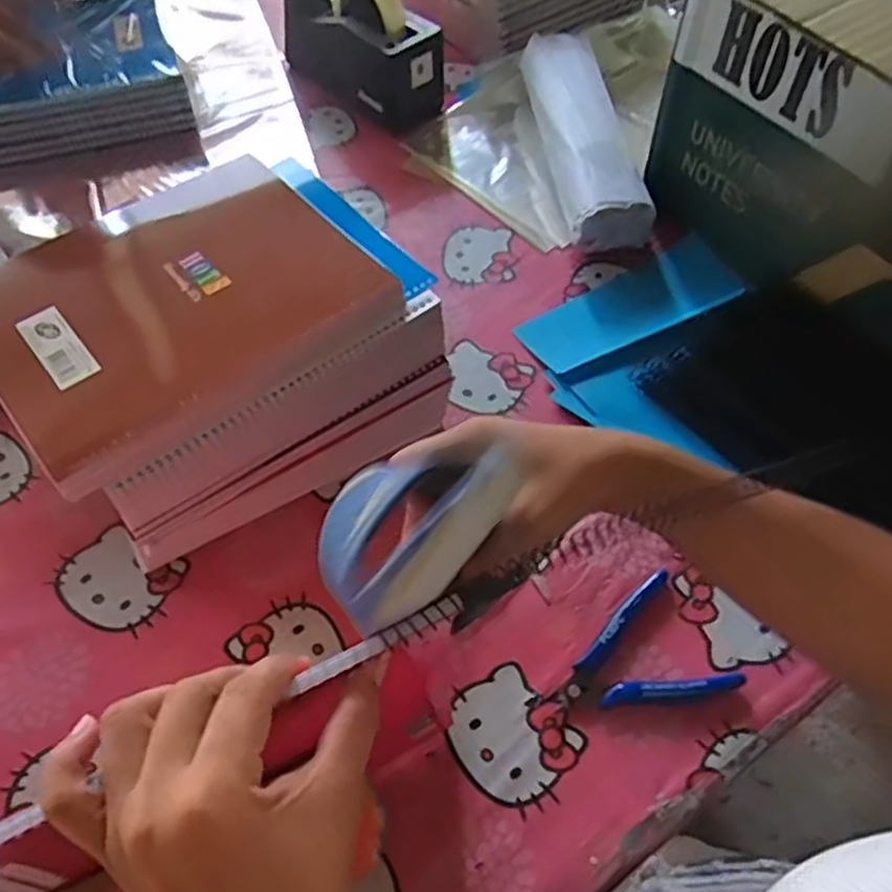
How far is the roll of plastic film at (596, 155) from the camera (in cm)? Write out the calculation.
Edges: (551, 34), (622, 247)
Actual span parallel to the image plane ≈ 23.0 cm
Apparent span = √((622 − 551)² + (247 − 34)²) = 225 px
Focal length ≈ 760 px
Depth = focal length × actual span ÷ apparent span = 760 × 23.0 ÷ 225 = 77.7 cm
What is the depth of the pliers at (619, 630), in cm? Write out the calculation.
Edges: (565, 691), (745, 676)
Actual span parallel to the image plane ≈ 11.8 cm
Apparent span = √((745 − 565)² + (691 − 676)²) = 181 px
Depth = focal length × actual span ÷ apparent span = 760 × 11.8 ÷ 181 = 49.5 cm
